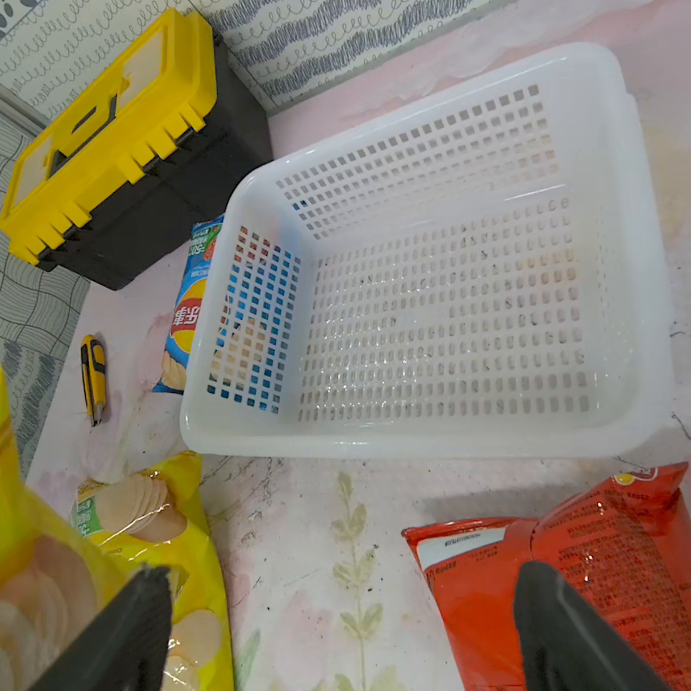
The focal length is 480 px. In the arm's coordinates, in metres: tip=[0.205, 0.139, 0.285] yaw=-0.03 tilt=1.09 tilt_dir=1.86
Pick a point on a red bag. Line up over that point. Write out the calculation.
Red bag: at (618, 539)
Where the gripper would land: (571, 614)
Offset right in the image ~ 0.040 m
Offset up in the image ~ 0.029 m
Image right, in the arm's axes = (cos(yaw), sin(yaw)) = (cos(-0.03), sin(-0.03)) = (1.000, -0.030)
Image up, in the arm's axes = (-sin(yaw), cos(yaw)) = (0.030, 1.000)
Move = offset right * image right + offset up * image up = 0.040 * (1.000, -0.030) + 0.029 * (0.030, 1.000) = (0.041, 0.028) m
Goal = tip + move = (0.205, 0.139) + (0.041, 0.028) = (0.246, 0.167) m
Distance to move = sqrt(0.041**2 + 0.028**2) = 0.050 m
Already lined up (within 0.02 m)? 0.050 >= 0.02, so no
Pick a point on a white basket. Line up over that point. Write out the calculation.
White basket: at (437, 310)
Where the gripper would land: (571, 614)
Offset right in the image ~ -0.062 m
Offset up in the image ~ 0.220 m
Image right, in the arm's axes = (cos(yaw), sin(yaw)) = (cos(-0.03), sin(-0.03)) = (1.000, -0.030)
Image up, in the arm's axes = (-sin(yaw), cos(yaw)) = (0.030, 1.000)
Move = offset right * image right + offset up * image up = -0.062 * (1.000, -0.030) + 0.220 * (0.030, 1.000) = (-0.055, 0.222) m
Goal = tip + move = (0.205, 0.139) + (-0.055, 0.222) = (0.150, 0.361) m
Distance to move = sqrt((-0.055)**2 + 0.222**2) = 0.229 m
Already lined up (within 0.02 m)? 0.229 >= 0.02, so no
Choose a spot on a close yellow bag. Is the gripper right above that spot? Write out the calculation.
Close yellow bag: at (140, 515)
Where the gripper would land: (571, 614)
Offset right in the image ~ -0.328 m
Offset up in the image ~ 0.069 m
Image right, in the arm's axes = (cos(yaw), sin(yaw)) = (cos(-0.03), sin(-0.03)) = (1.000, -0.030)
Image up, in the arm's axes = (-sin(yaw), cos(yaw)) = (0.030, 1.000)
Move = offset right * image right + offset up * image up = -0.328 * (1.000, -0.030) + 0.069 * (0.030, 1.000) = (-0.326, 0.079) m
Goal = tip + move = (0.205, 0.139) + (-0.326, 0.079) = (-0.121, 0.218) m
Distance to move = sqrt((-0.326)**2 + 0.079**2) = 0.335 m
Lined up (within 0.02 m)? 0.335 >= 0.02, so no
